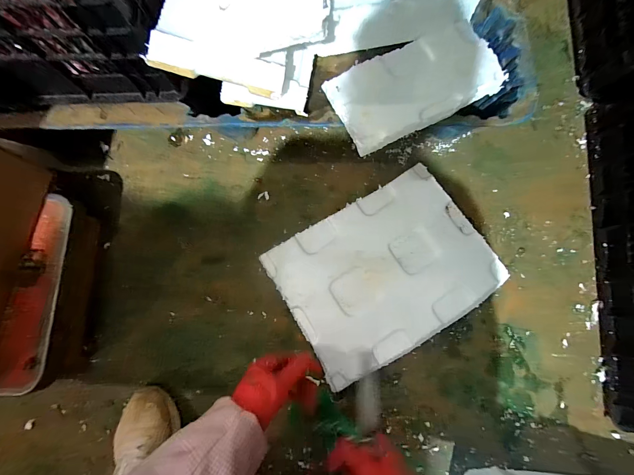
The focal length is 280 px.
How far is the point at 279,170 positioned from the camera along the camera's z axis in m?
0.553

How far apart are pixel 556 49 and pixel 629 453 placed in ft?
2.474

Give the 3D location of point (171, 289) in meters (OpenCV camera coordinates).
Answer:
(-0.267, 0.096, 0.521)

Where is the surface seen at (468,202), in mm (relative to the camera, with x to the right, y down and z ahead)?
(298, -69, 559)

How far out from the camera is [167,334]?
1.669 feet

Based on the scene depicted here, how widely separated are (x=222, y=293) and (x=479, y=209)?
0.509m

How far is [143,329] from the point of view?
0.510 metres

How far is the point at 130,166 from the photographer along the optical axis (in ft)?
1.807

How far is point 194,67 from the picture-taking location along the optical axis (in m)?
0.339

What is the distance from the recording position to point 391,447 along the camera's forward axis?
368 mm

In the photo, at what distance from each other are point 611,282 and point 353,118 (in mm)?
535

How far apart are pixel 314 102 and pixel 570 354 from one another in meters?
0.612

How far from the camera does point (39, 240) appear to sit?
1.431ft

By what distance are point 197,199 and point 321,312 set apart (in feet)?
1.035

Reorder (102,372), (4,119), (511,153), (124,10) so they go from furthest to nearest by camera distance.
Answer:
1. (511,153)
2. (102,372)
3. (4,119)
4. (124,10)

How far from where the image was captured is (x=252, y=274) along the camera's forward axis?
20.65 inches

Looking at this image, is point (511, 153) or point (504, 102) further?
point (511, 153)

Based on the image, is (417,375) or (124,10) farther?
(417,375)

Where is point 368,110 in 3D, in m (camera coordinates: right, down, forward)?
(0.074, -0.181, 0.406)

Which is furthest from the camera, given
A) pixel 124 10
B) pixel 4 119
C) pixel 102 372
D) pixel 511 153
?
pixel 511 153

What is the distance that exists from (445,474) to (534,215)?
47.8cm

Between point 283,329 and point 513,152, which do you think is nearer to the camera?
point 283,329

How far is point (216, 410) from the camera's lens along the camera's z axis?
31.6 centimetres
